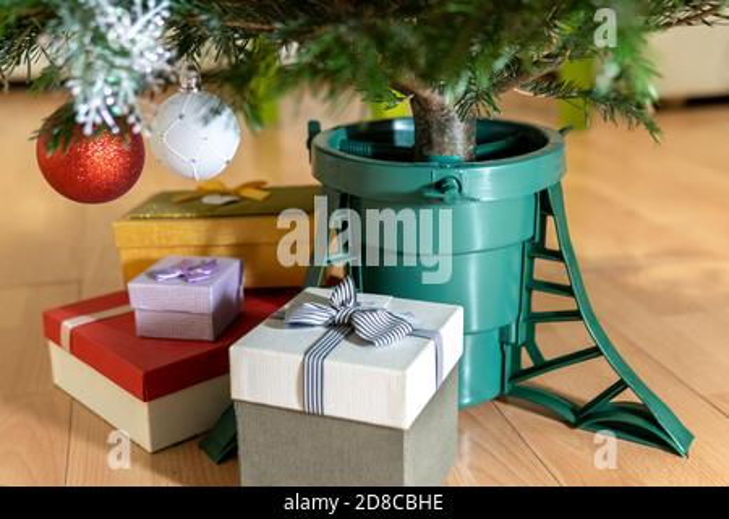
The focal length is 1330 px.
Estimate the distance from the camera to the white gift box seen at (350,364).
A) 17.0 inches B) 33.3 inches C) 23.8 inches
B)
How much distance separates the camera from the gift box lid seen at (148,357)?
A) 38.6 inches B) 76.8 inches
A)
Which one is less deep in the scene, the spot at (496,419) or the spot at (130,34)?
A) the spot at (130,34) B) the spot at (496,419)
A)
What's the front-to-back distance from the spot at (148,20) to the gold gift box seen at (214,232), relative to the camera?
A) 7.8 inches B) 22.7 inches C) 4.6 inches D) 13.3 inches
D)
the depth at the tree stand bucket?
A) 75.3 inches B) 38.4 inches
B)
If you measured straight from the gold gift box seen at (214,232) to the gift box lid seen at (148,357) with a ruler, what would you get?
A) 6.2 inches B) 4.1 inches
A)
Is the spot at (7,438) at less than 20 inches from the camera?
A) No B) Yes
A)
